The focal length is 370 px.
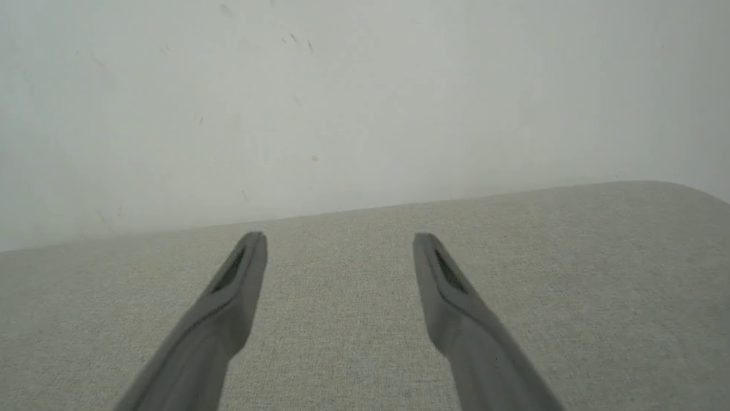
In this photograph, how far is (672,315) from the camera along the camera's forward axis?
243 mm

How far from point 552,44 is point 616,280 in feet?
1.06

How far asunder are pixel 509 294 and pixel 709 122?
1.507 ft

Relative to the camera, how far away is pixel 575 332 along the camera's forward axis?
0.24 m

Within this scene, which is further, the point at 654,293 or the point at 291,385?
the point at 654,293

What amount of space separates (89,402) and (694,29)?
0.72 meters

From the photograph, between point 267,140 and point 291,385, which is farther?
point 267,140

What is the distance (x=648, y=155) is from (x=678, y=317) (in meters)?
0.38

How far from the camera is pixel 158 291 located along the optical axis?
0.33 m

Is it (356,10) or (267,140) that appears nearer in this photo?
(356,10)

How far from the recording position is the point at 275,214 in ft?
1.95

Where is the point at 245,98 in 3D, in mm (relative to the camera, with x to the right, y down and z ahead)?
(-168, -151, 511)

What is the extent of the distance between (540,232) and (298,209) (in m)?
0.36

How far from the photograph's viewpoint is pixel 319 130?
1.733 feet

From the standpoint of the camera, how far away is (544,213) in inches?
15.32

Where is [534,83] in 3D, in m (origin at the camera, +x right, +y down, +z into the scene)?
(0.219, -0.158, 0.492)

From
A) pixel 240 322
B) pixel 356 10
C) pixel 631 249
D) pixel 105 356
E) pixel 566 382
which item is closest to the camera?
pixel 240 322

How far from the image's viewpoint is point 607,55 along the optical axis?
18.70 inches

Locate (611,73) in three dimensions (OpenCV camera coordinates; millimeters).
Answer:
(314, -168, 484)

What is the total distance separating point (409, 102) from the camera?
50.9 cm

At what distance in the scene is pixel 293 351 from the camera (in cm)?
24.7

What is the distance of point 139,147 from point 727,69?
0.82 metres

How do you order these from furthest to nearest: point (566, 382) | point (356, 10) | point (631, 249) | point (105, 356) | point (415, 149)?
point (415, 149)
point (356, 10)
point (631, 249)
point (105, 356)
point (566, 382)
